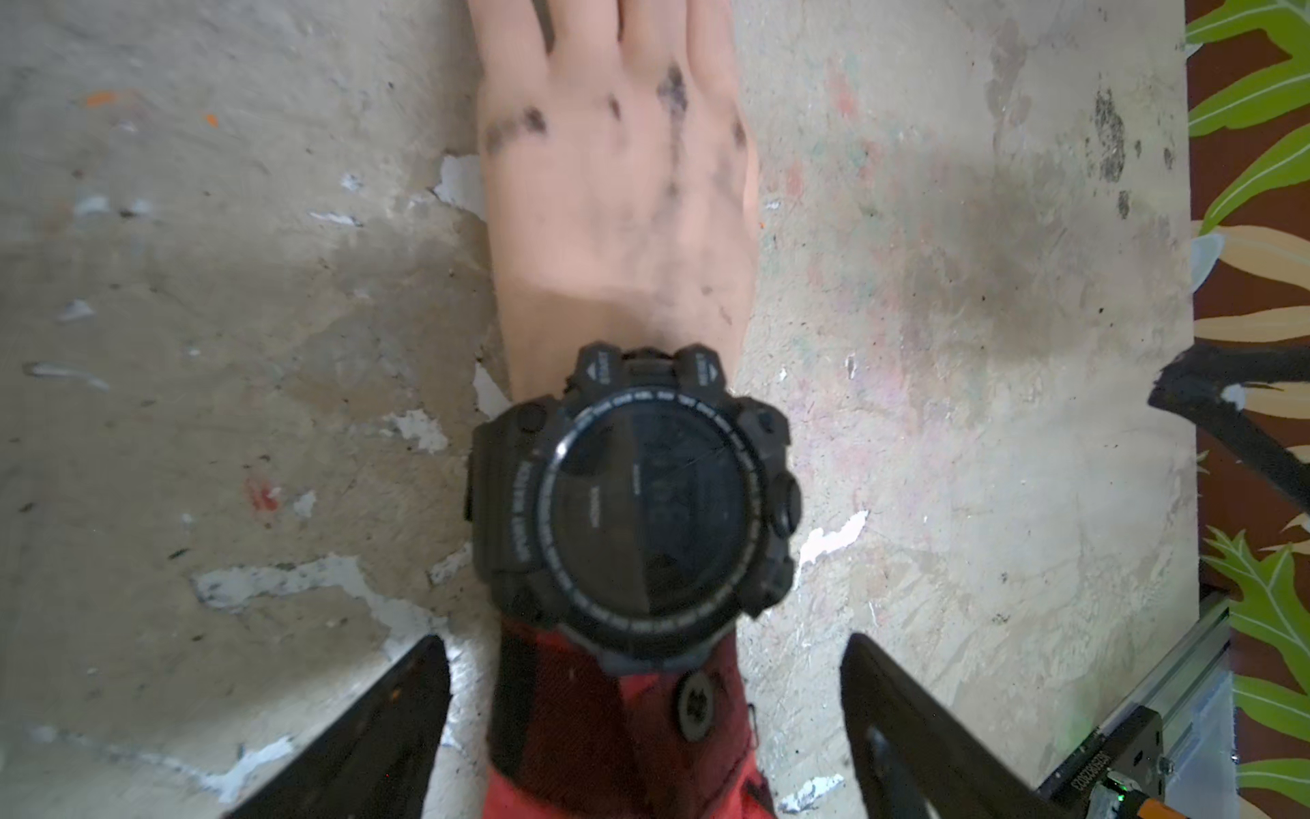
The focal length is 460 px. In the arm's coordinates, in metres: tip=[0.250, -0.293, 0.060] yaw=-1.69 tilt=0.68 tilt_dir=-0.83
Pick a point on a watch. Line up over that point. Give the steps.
Watch: at (639, 503)
Spot straight below the gripper: (651, 662)
Offset right in the picture: about -0.009 m
Offset up in the picture: about 0.033 m
Picture right, in the arm's axes = (cos(yaw), sin(yaw)) = (cos(-1.69), sin(-1.69)) = (-0.119, -0.993)
Picture up, in the arm's axes = (-sin(yaw), cos(yaw)) = (0.993, -0.119)
Move = offset right * picture right + offset up * picture up = -0.009 * (-0.119, -0.993) + 0.033 * (0.993, -0.119) = (0.034, 0.005) m
Target = tip + move = (0.250, -0.293) + (0.034, 0.005) = (0.284, -0.288) m
Length of the move = sqrt(0.034^2 + 0.005^2) = 0.034 m
Lined up before the move (within 0.02 m)? 0.034 >= 0.02, so no
